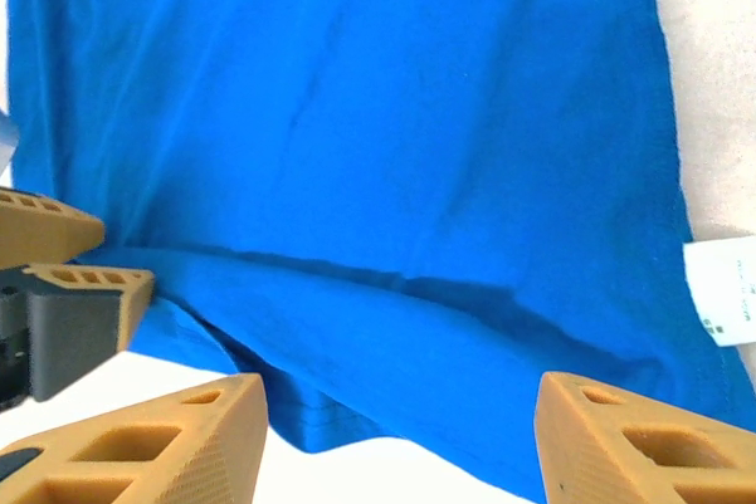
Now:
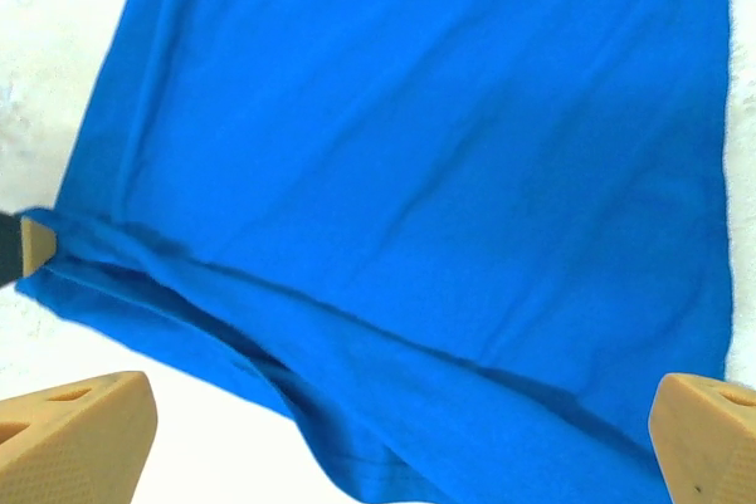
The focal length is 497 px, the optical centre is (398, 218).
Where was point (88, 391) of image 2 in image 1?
on the gripper
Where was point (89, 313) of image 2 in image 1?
hidden
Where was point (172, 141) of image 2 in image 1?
[83, 128]
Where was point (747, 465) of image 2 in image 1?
on the gripper
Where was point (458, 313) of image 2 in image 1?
[371, 229]
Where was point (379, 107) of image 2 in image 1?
[243, 18]
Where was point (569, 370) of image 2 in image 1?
[502, 263]
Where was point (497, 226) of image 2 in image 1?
[390, 114]
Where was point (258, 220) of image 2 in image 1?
[169, 185]
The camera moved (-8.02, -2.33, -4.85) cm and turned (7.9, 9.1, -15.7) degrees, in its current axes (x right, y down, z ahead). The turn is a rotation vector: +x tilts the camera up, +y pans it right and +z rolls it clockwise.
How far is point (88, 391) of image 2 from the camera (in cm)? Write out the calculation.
Same point in image 1: it moves with the camera, so can't triangulate
Depth by eye ≈ 8.3 cm
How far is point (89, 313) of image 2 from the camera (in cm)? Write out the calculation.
Same point in image 1: hidden, so can't triangulate
Depth by eye ≈ 32.5 cm
